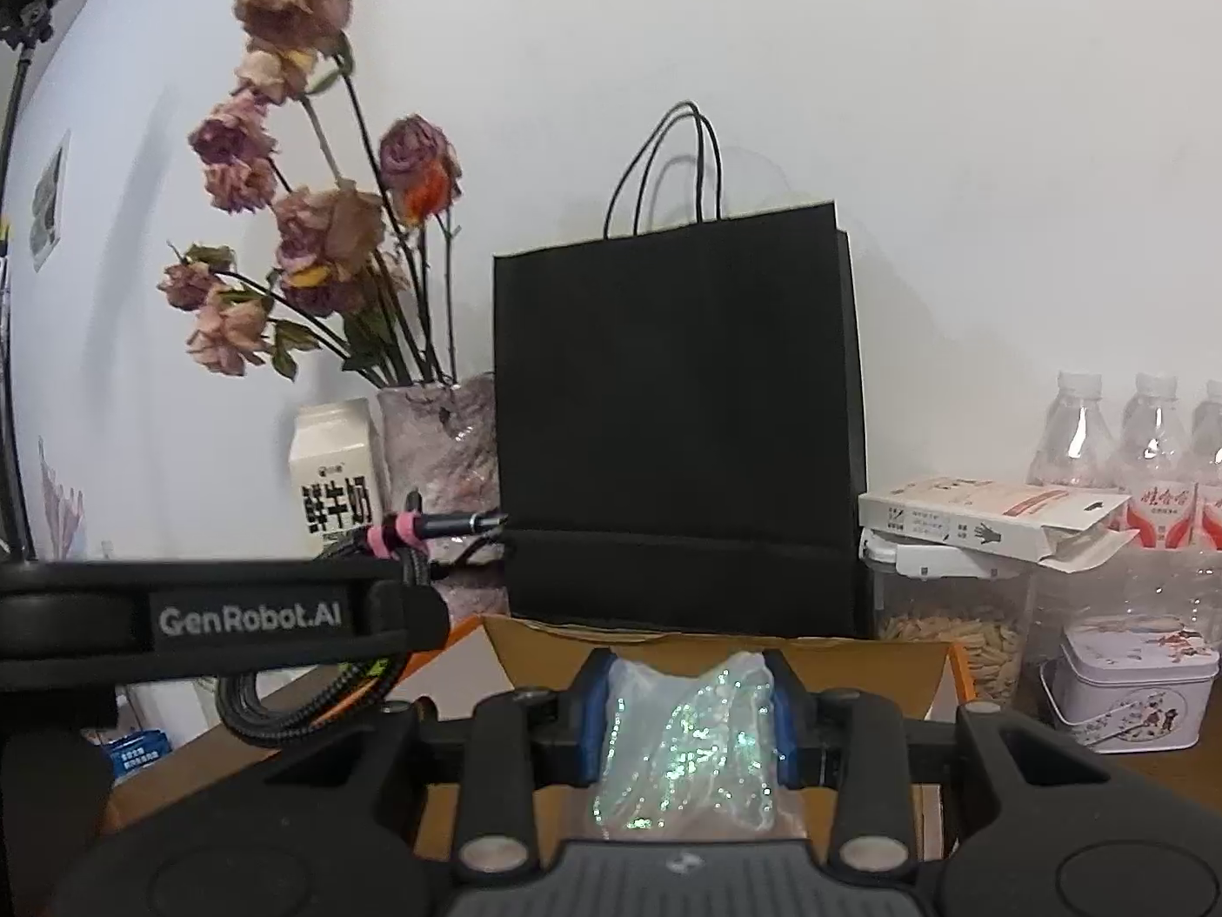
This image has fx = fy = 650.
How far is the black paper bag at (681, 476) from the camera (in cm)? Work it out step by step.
Real span ~ 25.9 cm
Edge pixels: (672, 229), (688, 628)
Span in pixels = sqrt((688 - 672)**2 + (628 - 229)**2) = 399 px
Depth = focal length * real span / span in pixels = 650 * 25.9 / 399 = 42.2 cm
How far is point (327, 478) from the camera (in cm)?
46.7
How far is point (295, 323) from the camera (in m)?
0.45
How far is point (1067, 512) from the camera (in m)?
0.32
